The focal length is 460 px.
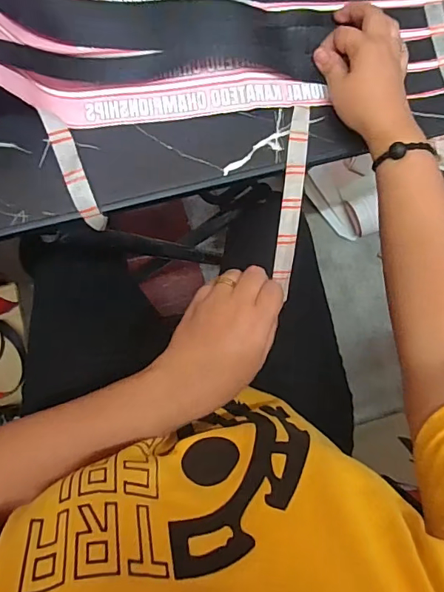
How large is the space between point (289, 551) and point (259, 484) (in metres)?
0.05

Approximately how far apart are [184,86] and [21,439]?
34.8 cm

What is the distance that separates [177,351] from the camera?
0.35 m

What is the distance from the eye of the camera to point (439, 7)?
47.9 centimetres

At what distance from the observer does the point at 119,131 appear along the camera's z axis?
43.3cm

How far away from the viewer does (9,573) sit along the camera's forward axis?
0.23 meters

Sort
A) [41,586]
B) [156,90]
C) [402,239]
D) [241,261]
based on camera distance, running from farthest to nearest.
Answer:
[241,261] > [156,90] > [402,239] > [41,586]

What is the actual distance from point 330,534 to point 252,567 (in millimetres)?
46

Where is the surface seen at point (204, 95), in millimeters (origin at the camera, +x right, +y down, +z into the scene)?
(-17, -194, 443)

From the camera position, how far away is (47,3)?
414 mm

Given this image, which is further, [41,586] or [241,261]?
[241,261]

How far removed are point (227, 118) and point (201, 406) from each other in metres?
0.28

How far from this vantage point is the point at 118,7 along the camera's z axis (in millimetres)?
437

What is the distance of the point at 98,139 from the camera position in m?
0.43

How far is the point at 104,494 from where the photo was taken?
0.27m

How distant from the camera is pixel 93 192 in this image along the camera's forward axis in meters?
0.42

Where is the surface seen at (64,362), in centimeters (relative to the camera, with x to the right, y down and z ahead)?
(-24.0, 10.2, 69.7)

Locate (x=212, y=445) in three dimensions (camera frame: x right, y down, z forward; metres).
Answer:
(-0.007, 0.106, 0.324)

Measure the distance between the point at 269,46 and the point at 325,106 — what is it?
81 millimetres

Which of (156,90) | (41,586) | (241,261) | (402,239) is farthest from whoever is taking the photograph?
(241,261)

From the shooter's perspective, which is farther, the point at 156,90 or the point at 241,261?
the point at 241,261

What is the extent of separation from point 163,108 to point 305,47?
0.15 meters

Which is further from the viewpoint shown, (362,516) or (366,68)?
(366,68)
